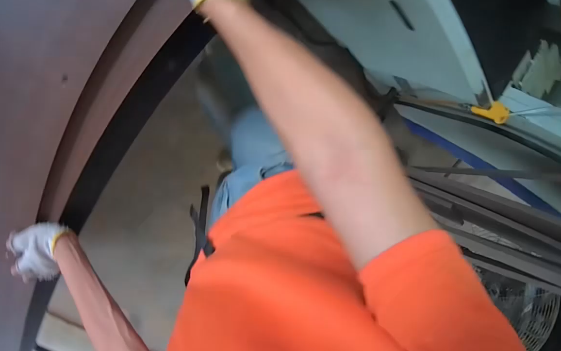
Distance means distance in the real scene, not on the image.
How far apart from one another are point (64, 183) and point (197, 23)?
0.315 metres

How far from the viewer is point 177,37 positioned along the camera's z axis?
359 mm

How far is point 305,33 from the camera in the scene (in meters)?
1.127

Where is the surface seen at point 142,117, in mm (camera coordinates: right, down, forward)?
(-203, -85, 403)

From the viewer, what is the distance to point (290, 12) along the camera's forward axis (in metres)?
1.139

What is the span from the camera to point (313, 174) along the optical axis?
0.806 ft

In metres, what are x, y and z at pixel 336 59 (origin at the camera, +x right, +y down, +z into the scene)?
(0.233, -0.489, 1.175)

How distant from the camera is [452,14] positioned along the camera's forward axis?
48.9 cm

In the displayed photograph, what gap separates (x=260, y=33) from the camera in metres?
0.270

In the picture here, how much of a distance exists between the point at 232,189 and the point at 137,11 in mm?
379

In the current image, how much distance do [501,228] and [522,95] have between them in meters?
0.392

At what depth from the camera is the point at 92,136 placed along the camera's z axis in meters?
0.371

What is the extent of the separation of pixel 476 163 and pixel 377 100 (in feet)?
1.849

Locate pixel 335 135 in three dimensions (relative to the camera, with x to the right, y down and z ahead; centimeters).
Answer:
(4.3, -3.2, 23.3)

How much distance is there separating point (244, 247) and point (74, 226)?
31.5cm

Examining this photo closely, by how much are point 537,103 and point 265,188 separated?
2.318 feet

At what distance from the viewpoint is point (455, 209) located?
0.822 m

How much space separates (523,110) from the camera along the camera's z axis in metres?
0.553

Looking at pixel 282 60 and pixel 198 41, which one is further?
pixel 198 41
